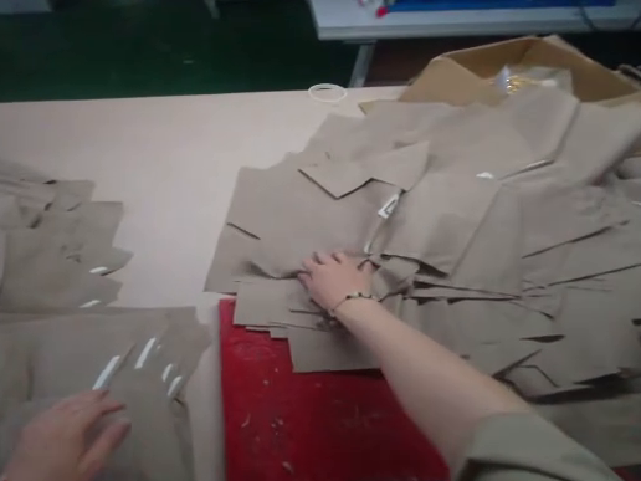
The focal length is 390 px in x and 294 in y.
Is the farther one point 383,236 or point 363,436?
point 383,236

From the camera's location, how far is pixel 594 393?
0.582m

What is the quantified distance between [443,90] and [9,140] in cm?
96.4

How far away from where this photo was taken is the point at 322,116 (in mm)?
918

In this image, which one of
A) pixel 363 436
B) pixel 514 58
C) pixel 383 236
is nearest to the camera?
pixel 363 436

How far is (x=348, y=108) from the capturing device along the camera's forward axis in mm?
943

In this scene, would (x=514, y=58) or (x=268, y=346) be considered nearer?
(x=268, y=346)

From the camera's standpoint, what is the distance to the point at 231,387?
1.715ft

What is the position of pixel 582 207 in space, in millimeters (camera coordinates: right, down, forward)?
(379, -68, 689)

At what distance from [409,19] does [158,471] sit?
1762mm

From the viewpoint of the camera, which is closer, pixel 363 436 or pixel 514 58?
pixel 363 436

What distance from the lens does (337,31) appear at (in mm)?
1358

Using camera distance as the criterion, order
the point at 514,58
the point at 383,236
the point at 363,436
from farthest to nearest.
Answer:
the point at 514,58
the point at 383,236
the point at 363,436

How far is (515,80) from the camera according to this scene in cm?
91.6

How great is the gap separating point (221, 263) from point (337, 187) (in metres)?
0.280

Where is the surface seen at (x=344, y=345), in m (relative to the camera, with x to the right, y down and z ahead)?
(0.027, 0.189, 0.568)

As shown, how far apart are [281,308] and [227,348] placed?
0.107 meters

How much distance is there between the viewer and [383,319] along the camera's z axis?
18.47 inches

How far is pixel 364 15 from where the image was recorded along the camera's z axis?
140.2 cm

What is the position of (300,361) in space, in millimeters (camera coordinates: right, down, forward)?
(-30, 215, 548)

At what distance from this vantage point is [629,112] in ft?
2.408

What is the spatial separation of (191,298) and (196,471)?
0.915 feet

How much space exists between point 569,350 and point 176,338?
0.512 m
